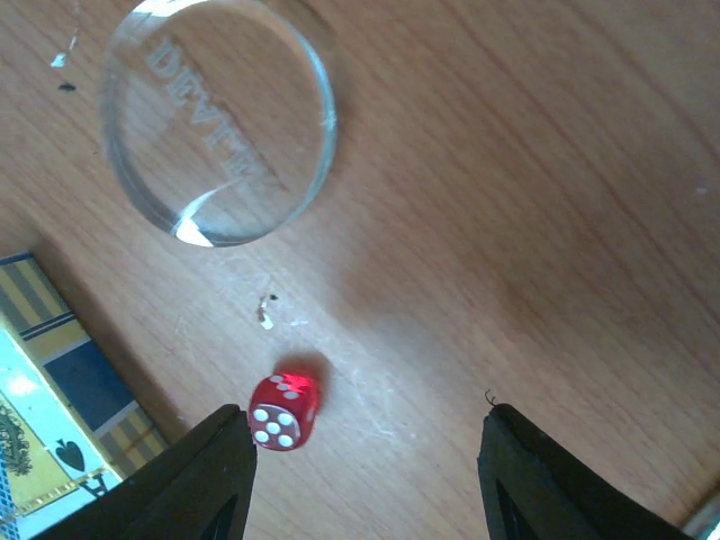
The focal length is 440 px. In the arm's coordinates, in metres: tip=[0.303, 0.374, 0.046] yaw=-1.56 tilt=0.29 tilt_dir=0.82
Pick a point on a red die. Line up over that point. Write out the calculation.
Red die: at (284, 404)
Where the gripper would land: (388, 364)
Gap right in the image ≈ -0.025 m
Gap up in the image ≈ -0.008 m
Image right, in the arm's axes = (cos(yaw), sin(yaw)) = (cos(-1.56), sin(-1.56)) = (0.011, -1.000)
Image up, in the arm's axes = (-sin(yaw), cos(yaw)) = (1.000, 0.011)
Move = gap right * image right + gap up * image up = -0.025 * (0.011, -1.000) + (-0.008) * (1.000, 0.011) = (-0.008, 0.025) m
New position = tip + move = (0.303, 0.374) + (-0.008, 0.025) = (0.295, 0.399) m
Distance to move = sqrt((-0.008)^2 + 0.025^2) = 0.026 m
Lined up already (within 0.02 m)? 0.026 >= 0.02, so no
